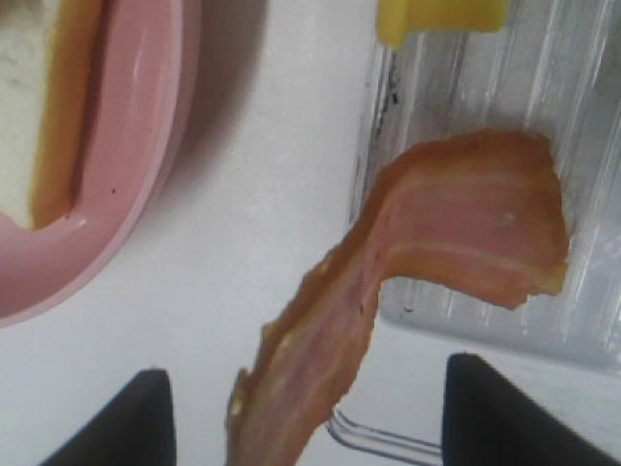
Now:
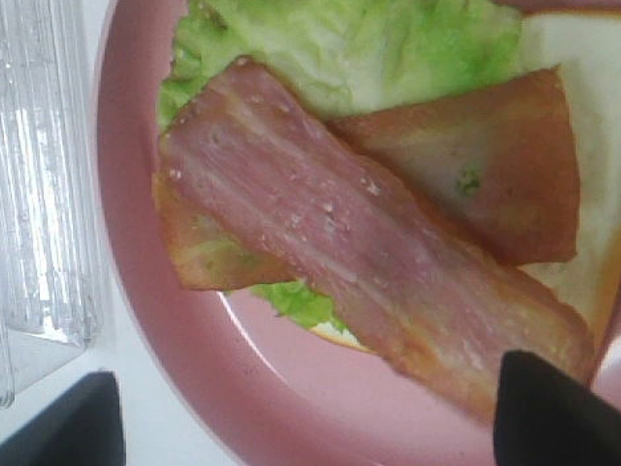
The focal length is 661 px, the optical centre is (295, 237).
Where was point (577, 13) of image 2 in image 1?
out of view
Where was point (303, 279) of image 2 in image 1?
out of view
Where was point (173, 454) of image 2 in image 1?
out of view
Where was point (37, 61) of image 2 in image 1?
out of view
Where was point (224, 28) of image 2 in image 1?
out of view
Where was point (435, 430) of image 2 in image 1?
out of view
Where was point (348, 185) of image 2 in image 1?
out of view
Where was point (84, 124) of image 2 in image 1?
out of view
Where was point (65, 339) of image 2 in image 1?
out of view
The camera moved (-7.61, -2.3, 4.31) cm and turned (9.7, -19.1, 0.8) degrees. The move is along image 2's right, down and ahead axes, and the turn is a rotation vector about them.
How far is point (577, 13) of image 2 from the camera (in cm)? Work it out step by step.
Match in image 1: out of view, so can't triangulate
Estimated depth ≈ 14.8 cm
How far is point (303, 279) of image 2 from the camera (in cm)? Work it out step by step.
Match in image 1: out of view, so can't triangulate
Estimated depth ≈ 19.2 cm
